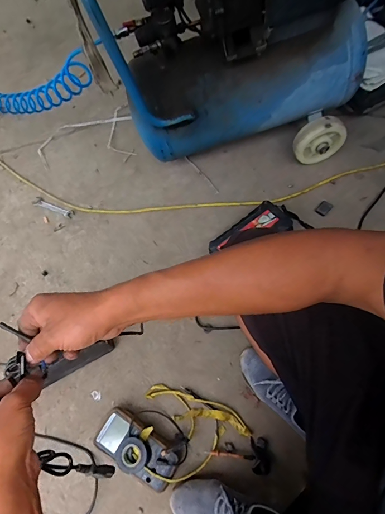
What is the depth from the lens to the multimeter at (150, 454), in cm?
65.9
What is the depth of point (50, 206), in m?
0.95
